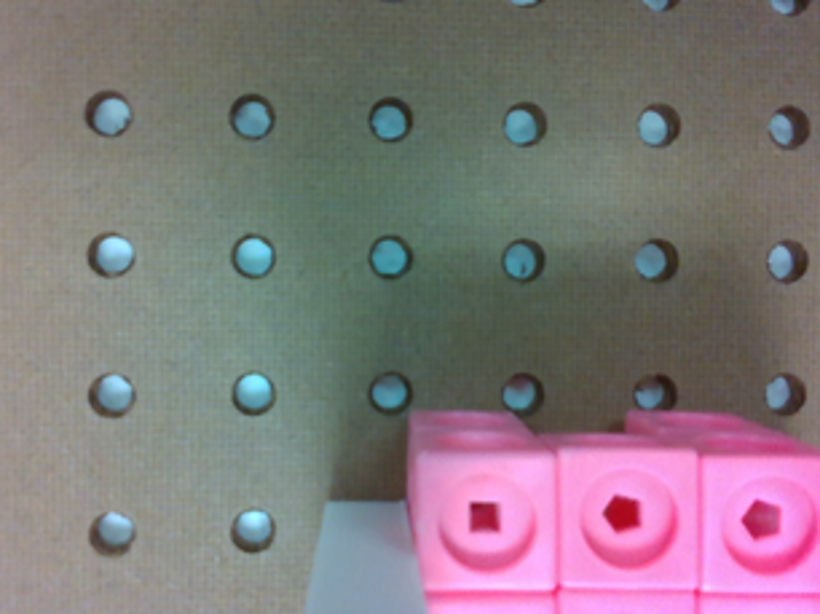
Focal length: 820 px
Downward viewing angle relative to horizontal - 85 deg
